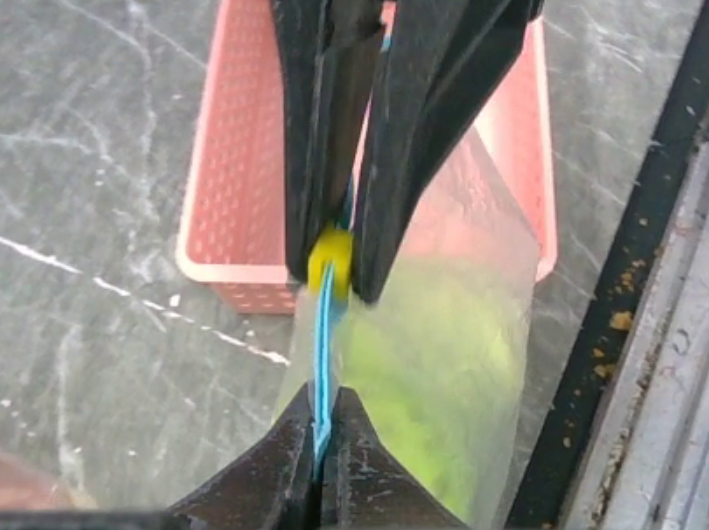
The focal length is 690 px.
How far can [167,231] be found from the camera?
0.49m

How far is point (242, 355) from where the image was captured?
44.4 cm

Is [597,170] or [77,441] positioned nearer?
[77,441]

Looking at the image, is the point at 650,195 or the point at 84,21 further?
the point at 84,21

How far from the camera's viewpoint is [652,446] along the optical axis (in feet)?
1.28

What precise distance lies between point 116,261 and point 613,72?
389mm

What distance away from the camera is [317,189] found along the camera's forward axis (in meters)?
0.14

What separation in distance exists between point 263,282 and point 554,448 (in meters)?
0.20

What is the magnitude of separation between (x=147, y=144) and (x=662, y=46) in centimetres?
39.8

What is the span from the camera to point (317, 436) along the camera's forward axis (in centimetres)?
11.0

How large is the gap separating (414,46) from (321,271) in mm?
46

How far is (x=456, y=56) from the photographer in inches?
5.37

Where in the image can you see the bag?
(442, 366)

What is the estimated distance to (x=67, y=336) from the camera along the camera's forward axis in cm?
46.3

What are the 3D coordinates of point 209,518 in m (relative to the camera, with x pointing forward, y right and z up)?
(0.076, -0.017, -0.029)

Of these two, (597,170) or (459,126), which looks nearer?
(459,126)

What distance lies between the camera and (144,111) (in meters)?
0.55

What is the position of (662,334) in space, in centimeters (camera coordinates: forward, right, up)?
(42.5, 19.4, -4.4)

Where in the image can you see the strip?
[322, 340]
